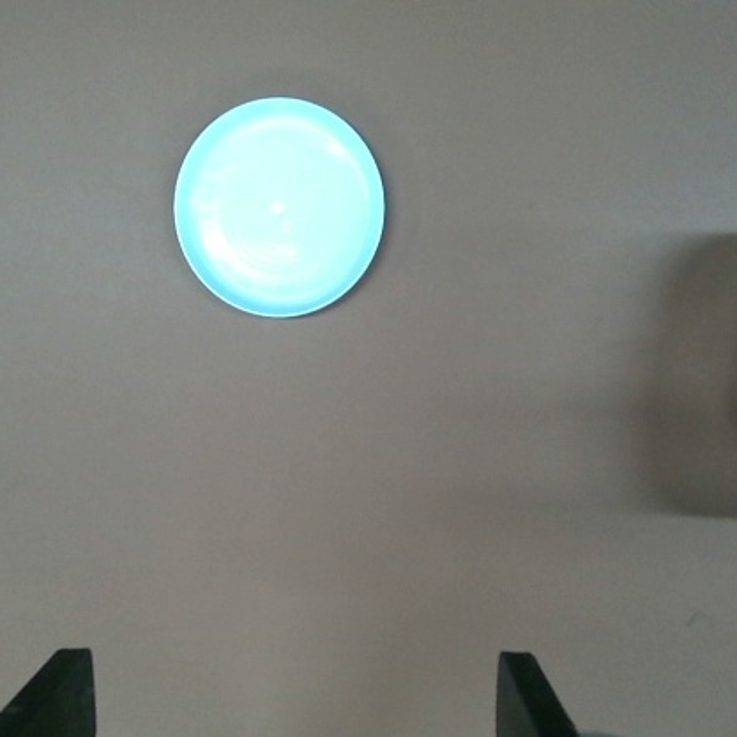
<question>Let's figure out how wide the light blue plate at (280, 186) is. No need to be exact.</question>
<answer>7 inches</answer>
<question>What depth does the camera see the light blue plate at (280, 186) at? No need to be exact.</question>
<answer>24 inches</answer>
